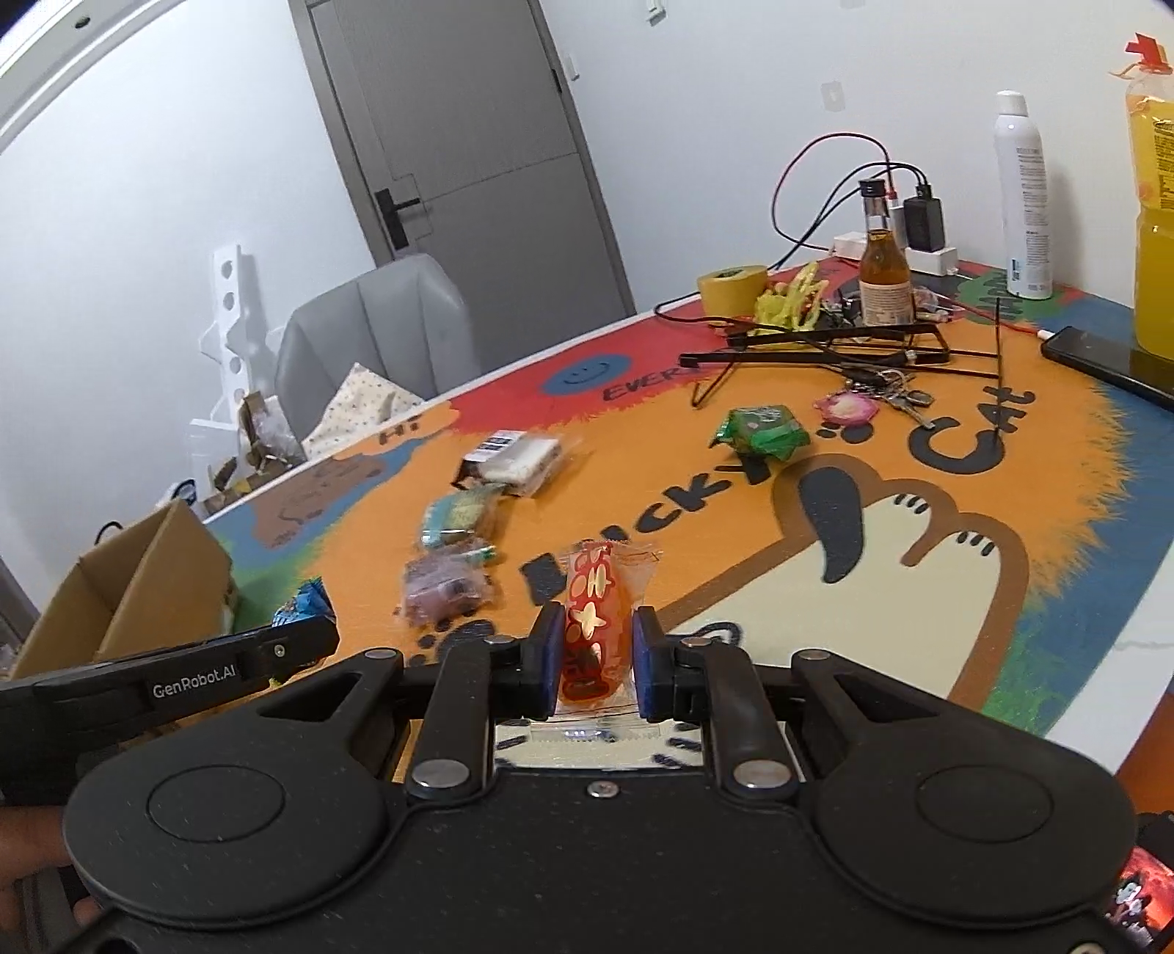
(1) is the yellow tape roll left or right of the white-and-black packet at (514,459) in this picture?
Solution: right
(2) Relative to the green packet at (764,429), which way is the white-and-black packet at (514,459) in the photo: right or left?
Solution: left
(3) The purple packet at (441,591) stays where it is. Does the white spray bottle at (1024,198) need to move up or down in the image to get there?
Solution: down
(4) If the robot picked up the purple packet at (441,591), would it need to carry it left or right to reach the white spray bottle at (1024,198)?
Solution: right
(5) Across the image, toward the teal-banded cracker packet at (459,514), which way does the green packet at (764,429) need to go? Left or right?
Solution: left
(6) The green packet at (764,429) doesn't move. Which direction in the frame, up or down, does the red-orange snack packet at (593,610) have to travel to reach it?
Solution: up
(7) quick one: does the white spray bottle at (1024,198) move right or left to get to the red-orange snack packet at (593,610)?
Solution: left
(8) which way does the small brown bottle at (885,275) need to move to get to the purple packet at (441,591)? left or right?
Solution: left
